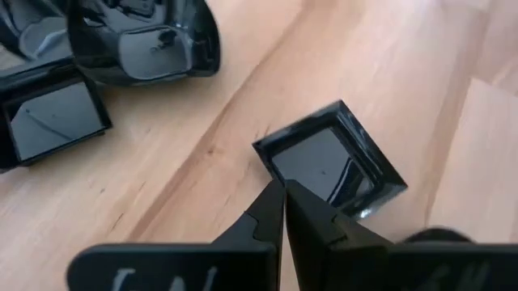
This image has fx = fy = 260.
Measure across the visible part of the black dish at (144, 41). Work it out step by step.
True size ≈ 8.6 cm
Edge pixels: (70, 42), (218, 42)
Size in pixels = 218 − 70 = 148 px
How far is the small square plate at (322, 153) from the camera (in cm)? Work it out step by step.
True size ≈ 6.5 cm
Edge pixels: (295, 122), (366, 216)
Size in pixels = √((366 − 295)² + (216 − 122)²) = 118 px
Distance = focal length × true size / size in pixels = 260 × 6.5 / 118 = 14.3 cm
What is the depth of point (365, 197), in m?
0.147
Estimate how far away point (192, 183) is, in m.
0.148
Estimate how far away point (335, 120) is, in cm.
15.9
